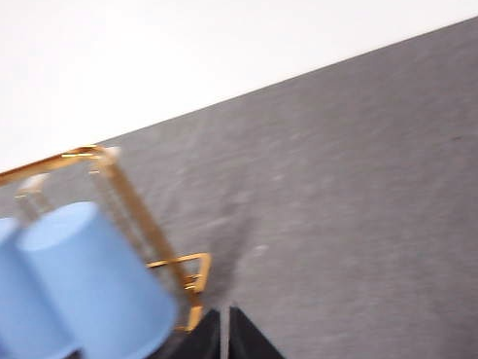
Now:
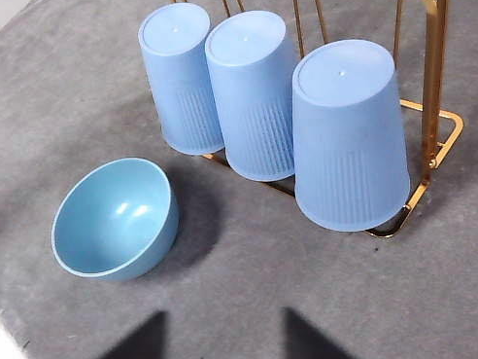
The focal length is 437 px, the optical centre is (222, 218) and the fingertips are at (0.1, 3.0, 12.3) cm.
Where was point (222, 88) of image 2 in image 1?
out of view
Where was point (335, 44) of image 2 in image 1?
[53, 212]
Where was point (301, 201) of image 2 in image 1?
[93, 358]
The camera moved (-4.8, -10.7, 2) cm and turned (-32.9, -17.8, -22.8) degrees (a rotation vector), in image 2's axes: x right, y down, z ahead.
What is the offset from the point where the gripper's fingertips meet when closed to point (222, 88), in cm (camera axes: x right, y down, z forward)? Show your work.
Same point in image 1: out of view, so can't triangulate
Depth ≈ 30.4 cm
Right of the camera = (x − centre x) × depth / focal length = (222 − 222) × 30.4 / 437 = 0.0 cm
Down from the camera = (y − centre y) × depth / focal length = (88 − 218) × 30.4 / 437 = -9.0 cm
From the fingertips = (right, down, depth) − fingertips = (0.0, -9.0, 30.4) − (0.1, 3.0, 12.3) = (-0.1, -12.0, 18.1) cm
Between the fingers? no
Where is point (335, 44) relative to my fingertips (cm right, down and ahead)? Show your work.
Same point in image 1: (53, 212)
Lens distortion: small
With the camera's turn undone = (53, 212) rotated by (32.9, 17.8, 22.8) degrees = (250, -111)
Disparity in y = -111 − 44 = -155 px
Pixels from centre = -111 − 218 = -329 px
Depth = (focal length × move down − pixels from centre × move ahead) / disparity = (437 × (-10.7) − (-329) × 2) / (-155) = (-4675.9 − (-658)) / (-155) = -4017.9 / (-155) = 25.9 cm
Right of the camera = (x − centre x) × depth / focal length = (335 − 222) × 25.9 / 437 = 6.7 cm
Down from the camera = (y − centre y) × depth / focal length = (44 − 218) × 25.9 / 437 = -10.3 cm
From the fingertips = (right, down, depth) − fingertips = (6.7, -10.3, 25.9) − (0.1, 3.0, 12.3) = (6.6, -13.3, 13.6) cm
Between the fingers? no
